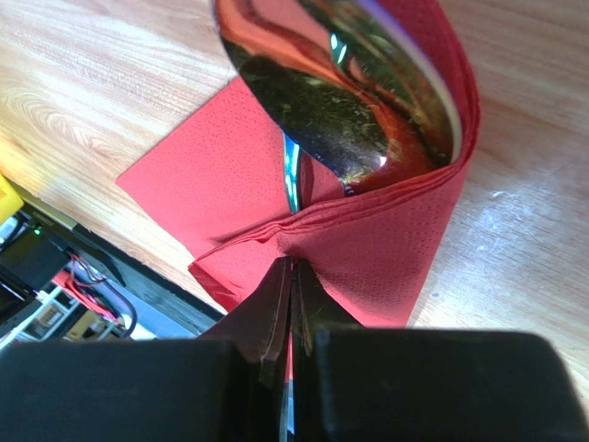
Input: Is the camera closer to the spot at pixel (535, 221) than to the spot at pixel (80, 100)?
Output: Yes.
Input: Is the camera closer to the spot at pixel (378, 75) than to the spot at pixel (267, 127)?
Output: Yes.
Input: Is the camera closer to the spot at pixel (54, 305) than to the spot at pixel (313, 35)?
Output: No.
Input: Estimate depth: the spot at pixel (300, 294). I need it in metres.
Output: About 0.104 metres.
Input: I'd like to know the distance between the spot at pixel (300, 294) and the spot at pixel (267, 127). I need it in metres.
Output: About 0.047 metres.
